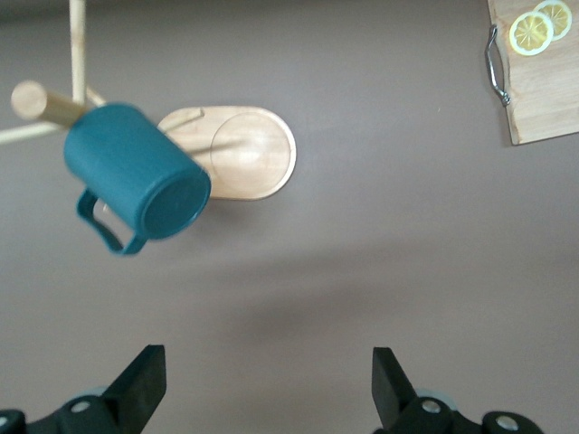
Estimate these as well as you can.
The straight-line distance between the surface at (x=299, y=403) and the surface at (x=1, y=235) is 53.6 centimeters.
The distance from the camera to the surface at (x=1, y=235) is 53.8 centimeters.
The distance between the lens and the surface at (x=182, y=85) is 52.0 centimeters.
